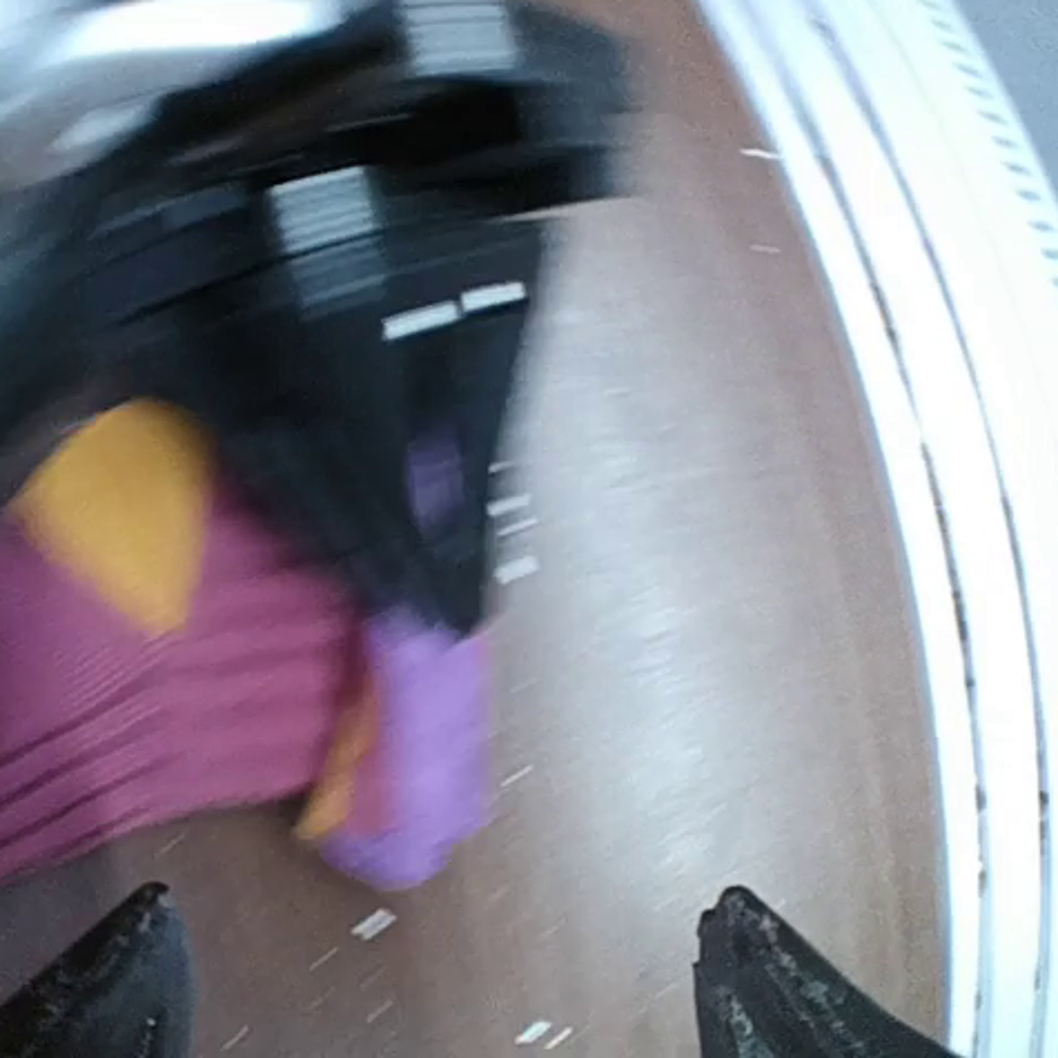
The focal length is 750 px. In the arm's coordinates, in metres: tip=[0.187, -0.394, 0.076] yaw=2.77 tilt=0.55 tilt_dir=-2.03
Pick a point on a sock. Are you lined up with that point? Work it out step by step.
Sock: at (136, 662)
Where the gripper would land: (432, 857)
Error right in the image ~ -0.064 m
Error up in the image ~ 0.034 m
Image right, in the arm's axes = (cos(yaw), sin(yaw)) = (cos(2.77), sin(2.77)) = (-0.932, 0.363)
Image up, in the arm's axes = (-sin(yaw), cos(yaw)) = (-0.363, -0.932)
Move = error right * image right + error up * image up = -0.064 * (-0.932, 0.363) + 0.034 * (-0.363, -0.932) = (0.047, -0.055) m
Goal = tip + move = (0.187, -0.394) + (0.047, -0.055) = (0.234, -0.449) m
Distance to move = sqrt(0.047**2 + (-0.055)**2) = 0.072 m
Lined up (within 0.02 m)? 0.072 >= 0.02, so no
